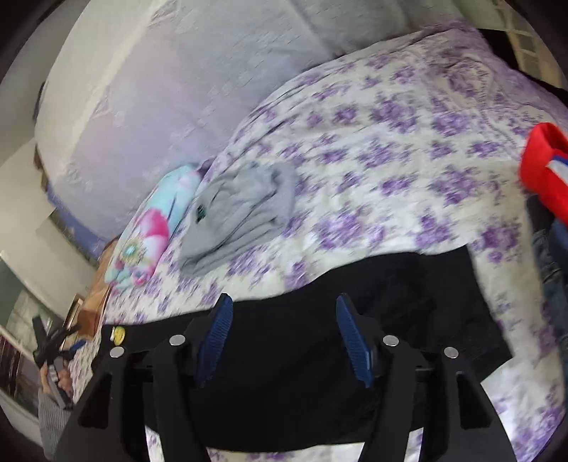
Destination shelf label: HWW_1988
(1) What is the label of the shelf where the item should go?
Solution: HWW_1988
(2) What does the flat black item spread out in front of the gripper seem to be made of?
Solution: It seems to be made of soft fabric.
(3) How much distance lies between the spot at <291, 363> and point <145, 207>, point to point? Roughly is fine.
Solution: 70 cm
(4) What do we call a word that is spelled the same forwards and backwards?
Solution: It is called a palindrome.
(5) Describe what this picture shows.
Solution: A gripper is held over a black garment spread on a purple and white floral sheet, with a folded grey cloth and other colourful items nearby.
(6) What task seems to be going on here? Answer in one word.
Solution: Folding
